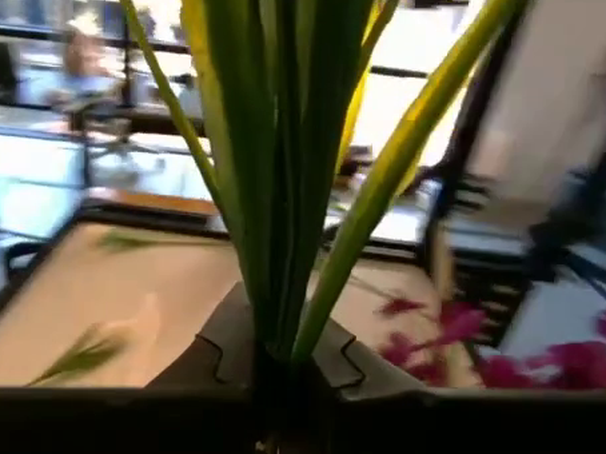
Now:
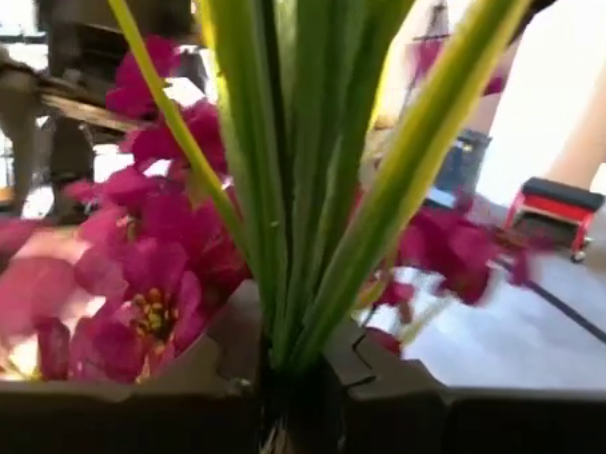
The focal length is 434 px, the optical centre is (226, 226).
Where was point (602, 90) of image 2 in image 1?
out of view
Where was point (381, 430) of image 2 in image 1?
on the gripper
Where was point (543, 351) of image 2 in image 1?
out of view
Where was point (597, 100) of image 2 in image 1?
out of view
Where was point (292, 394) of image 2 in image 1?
on the gripper
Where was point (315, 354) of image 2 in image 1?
on the gripper
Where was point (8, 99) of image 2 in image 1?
hidden
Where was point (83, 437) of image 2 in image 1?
on the gripper
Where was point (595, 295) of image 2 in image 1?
out of view
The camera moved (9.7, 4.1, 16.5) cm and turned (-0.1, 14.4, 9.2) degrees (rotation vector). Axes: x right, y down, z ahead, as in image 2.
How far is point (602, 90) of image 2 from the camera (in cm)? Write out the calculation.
Same point in image 1: out of view, so can't triangulate
Depth by eye ≈ 253.6 cm
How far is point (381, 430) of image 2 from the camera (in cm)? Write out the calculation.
Same point in image 1: it moves with the camera, so can't triangulate
Depth by eye ≈ 4.3 cm
